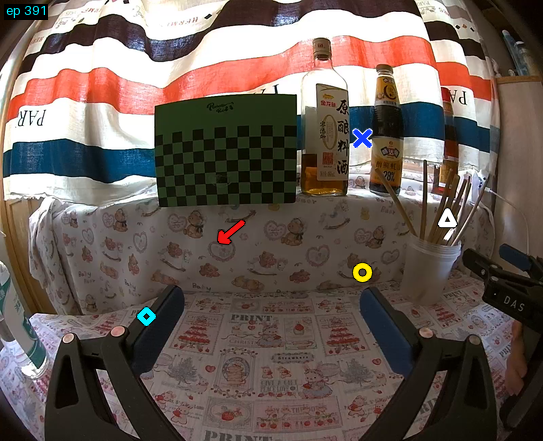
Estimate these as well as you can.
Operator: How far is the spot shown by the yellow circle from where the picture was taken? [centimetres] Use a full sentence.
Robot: The estimated depth of the spot shown by the yellow circle from the camera is 30.7 centimeters.
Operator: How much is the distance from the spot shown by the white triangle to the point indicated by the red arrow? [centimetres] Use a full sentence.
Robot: The distance of the spot shown by the white triangle from the point indicated by the red arrow is about 30.3 centimeters.
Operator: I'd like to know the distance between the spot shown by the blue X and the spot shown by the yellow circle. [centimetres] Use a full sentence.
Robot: From the spot shown by the blue X to the spot shown by the yellow circle it is 22.6 centimeters.
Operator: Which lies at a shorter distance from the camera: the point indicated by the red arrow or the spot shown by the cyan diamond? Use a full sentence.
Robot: Of the point indicated by the red arrow and the spot shown by the cyan diamond, the one in front from the camera's view is the spot shown by the cyan diamond.
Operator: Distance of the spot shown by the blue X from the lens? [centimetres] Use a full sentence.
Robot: The distance between the lens and the spot shown by the blue X is 31.5 centimeters.
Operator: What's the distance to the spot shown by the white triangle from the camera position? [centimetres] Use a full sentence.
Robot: The spot shown by the white triangle lies at roughly 19.5 centimeters from the camera.
